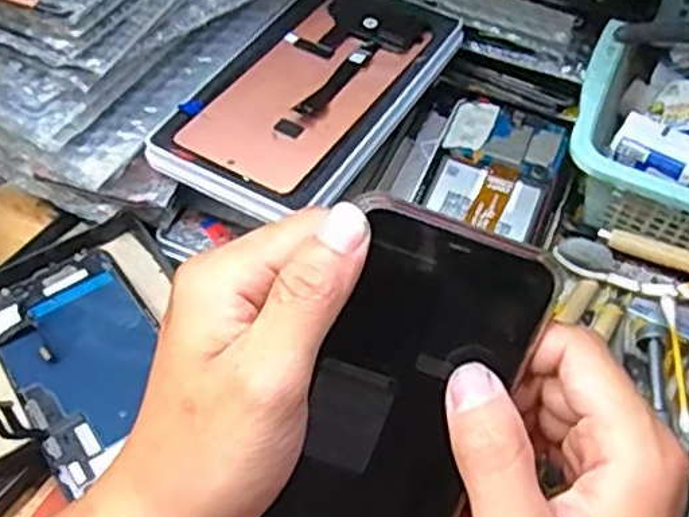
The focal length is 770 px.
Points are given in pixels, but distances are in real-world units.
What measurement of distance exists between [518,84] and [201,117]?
8.42 inches

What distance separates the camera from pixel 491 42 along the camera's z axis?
48.3cm

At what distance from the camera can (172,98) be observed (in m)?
0.414

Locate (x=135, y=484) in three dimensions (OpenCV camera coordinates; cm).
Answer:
(-6.5, 7.0, 23.8)

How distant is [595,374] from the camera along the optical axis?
0.253 meters

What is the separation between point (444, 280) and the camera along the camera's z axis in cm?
26.1

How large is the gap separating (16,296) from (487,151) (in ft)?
0.881

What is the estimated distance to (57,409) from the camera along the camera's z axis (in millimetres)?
352

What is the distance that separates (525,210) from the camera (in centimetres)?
42.1

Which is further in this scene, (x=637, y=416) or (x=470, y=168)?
(x=470, y=168)

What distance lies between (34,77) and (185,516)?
244mm

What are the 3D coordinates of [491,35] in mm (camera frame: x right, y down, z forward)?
(90, -135, 469)

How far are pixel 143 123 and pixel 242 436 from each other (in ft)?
0.741

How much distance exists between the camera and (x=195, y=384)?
23.4 cm

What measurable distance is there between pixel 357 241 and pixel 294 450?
69 millimetres

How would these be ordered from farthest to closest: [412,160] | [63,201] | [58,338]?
1. [412,160]
2. [63,201]
3. [58,338]

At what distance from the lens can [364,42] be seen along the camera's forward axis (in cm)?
44.6

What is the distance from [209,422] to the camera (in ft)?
0.759

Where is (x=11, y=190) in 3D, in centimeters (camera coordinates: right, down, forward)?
(-19.9, -4.0, 46.3)

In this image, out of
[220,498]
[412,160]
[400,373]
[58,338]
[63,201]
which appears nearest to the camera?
[220,498]

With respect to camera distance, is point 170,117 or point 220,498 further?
point 170,117

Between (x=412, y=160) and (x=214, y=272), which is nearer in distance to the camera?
(x=214, y=272)

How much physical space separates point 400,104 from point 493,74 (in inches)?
4.41
